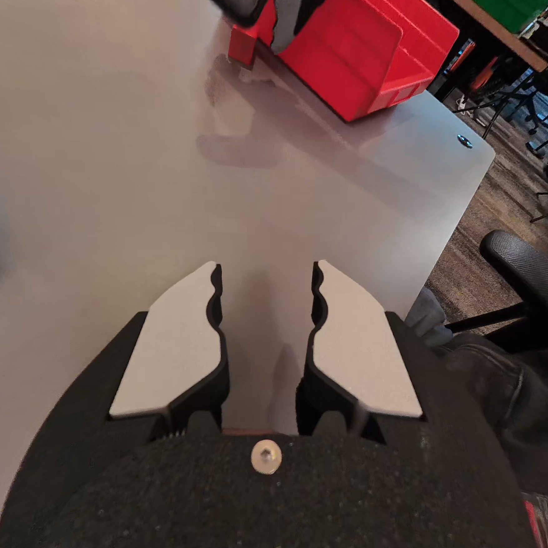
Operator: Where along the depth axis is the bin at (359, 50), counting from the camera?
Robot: 30 centimeters
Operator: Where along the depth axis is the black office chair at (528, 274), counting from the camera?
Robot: 33 centimeters
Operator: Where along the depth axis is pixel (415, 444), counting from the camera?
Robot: 5 centimeters
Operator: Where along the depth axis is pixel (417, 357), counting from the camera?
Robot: 7 centimeters
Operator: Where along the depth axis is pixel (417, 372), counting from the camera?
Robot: 7 centimeters
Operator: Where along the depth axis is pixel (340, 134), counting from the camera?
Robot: 35 centimeters
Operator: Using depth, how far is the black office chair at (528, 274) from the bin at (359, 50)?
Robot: 35 centimeters
